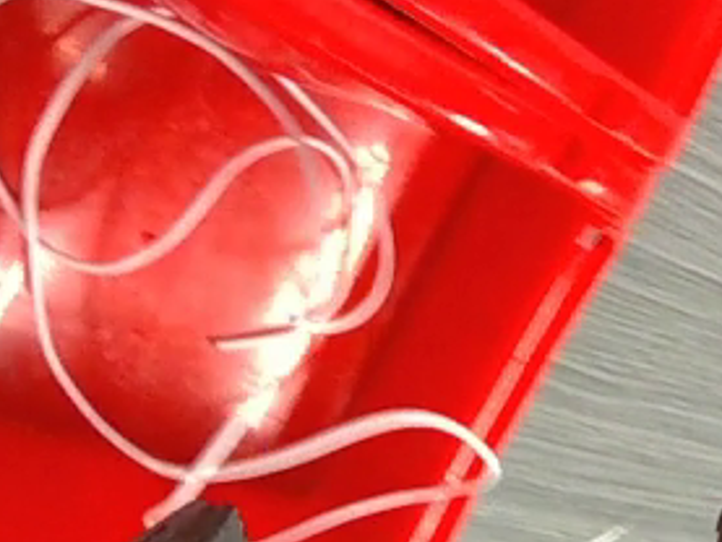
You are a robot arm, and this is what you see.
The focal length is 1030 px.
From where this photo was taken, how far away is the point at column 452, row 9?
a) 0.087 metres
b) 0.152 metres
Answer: b) 0.152 metres
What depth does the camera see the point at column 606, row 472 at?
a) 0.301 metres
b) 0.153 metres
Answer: a) 0.301 metres
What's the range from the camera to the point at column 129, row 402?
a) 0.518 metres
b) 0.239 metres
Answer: b) 0.239 metres
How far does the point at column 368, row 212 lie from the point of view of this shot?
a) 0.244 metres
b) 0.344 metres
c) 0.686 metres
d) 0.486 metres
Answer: a) 0.244 metres
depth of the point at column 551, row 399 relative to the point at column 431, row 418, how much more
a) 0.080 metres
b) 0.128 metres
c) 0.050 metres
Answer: c) 0.050 metres
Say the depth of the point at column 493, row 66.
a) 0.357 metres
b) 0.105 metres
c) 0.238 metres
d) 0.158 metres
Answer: d) 0.158 metres
